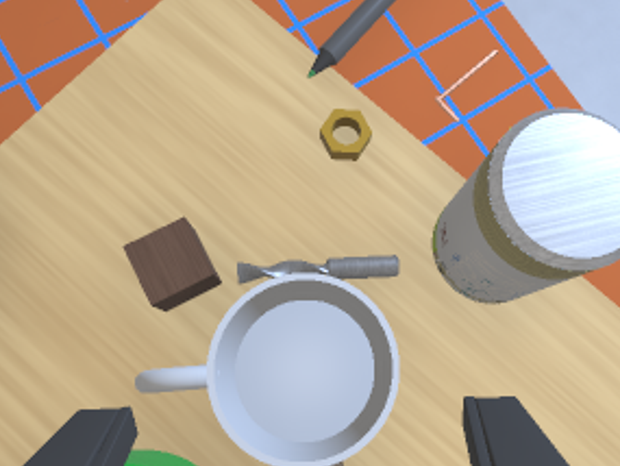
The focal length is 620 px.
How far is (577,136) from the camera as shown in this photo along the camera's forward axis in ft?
0.77

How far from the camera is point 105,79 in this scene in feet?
1.22

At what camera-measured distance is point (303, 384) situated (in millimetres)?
329

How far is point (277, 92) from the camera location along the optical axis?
370 mm

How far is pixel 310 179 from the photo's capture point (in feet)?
1.17

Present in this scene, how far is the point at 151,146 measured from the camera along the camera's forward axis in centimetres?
36.2

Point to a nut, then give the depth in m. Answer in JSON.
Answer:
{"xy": [344, 120], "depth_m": 0.357}

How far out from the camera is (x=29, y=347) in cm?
33.8

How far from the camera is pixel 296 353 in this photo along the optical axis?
1.090ft

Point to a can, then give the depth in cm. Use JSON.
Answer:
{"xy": [544, 207], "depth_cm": 22.8}

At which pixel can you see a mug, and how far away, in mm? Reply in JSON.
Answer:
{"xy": [296, 371], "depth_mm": 330}
